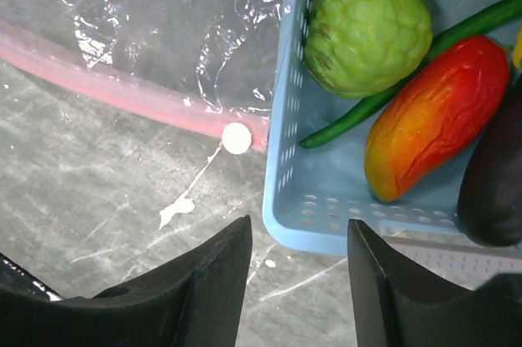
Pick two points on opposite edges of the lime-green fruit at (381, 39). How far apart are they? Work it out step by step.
Physical span ~ 6.9 cm
Endpoints: (305, 39), (431, 39)
Span in the image = 431 - 305 = 126 px
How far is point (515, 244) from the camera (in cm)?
20.2
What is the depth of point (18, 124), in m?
0.269
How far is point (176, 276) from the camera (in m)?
0.086
